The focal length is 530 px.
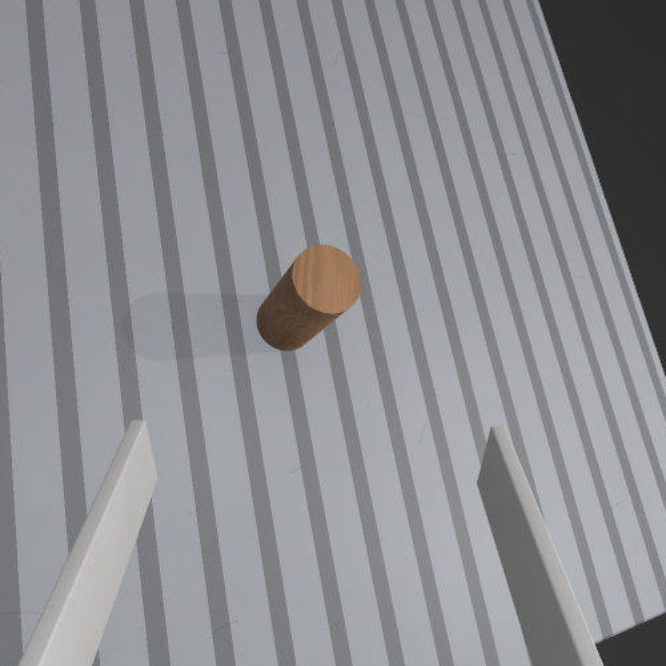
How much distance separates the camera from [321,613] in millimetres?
240

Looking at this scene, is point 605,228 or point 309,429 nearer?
point 309,429

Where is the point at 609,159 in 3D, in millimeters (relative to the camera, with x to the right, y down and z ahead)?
(733, -462, 1415)

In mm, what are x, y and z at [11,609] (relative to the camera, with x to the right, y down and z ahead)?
(-121, 104, 199)

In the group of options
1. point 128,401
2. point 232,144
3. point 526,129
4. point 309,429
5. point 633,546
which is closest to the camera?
point 128,401

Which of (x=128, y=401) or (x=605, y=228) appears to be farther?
(x=605, y=228)

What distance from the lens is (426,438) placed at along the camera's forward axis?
0.284 m

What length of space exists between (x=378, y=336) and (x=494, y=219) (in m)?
0.124

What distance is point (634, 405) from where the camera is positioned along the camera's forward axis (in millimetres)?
346

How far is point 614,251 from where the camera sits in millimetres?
382

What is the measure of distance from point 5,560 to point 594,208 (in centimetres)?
40.6

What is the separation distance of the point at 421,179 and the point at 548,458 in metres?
0.185

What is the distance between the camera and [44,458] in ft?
0.711

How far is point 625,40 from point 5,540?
6.477 feet

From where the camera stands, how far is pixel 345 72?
1.100ft

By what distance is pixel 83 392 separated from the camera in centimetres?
22.9

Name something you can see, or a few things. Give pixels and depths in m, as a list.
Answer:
- cylinder (308,297): 0.212 m

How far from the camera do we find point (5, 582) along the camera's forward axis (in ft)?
0.658
